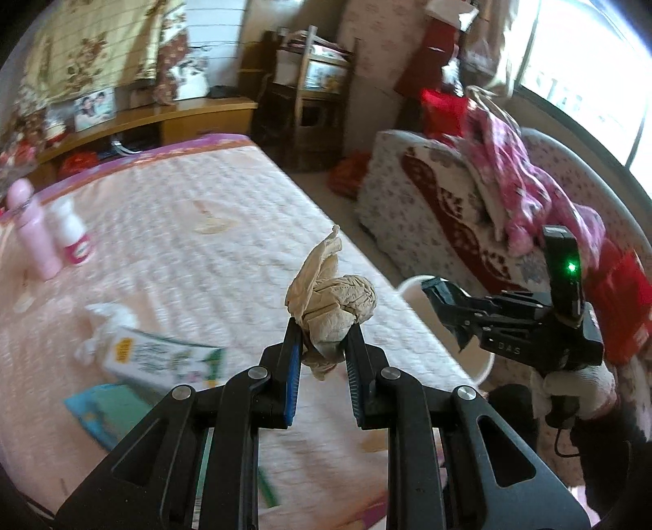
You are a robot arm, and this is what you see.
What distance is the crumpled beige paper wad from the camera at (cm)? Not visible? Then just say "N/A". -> around 11.8 centimeters
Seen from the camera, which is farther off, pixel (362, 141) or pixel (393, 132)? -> pixel (362, 141)
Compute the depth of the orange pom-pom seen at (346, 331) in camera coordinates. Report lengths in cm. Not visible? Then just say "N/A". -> N/A
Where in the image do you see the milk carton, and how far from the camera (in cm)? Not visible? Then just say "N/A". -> N/A
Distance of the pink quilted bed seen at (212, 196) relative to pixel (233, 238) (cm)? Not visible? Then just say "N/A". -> around 13.0 centimeters
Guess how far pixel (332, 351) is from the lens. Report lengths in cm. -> around 11.1 centimeters
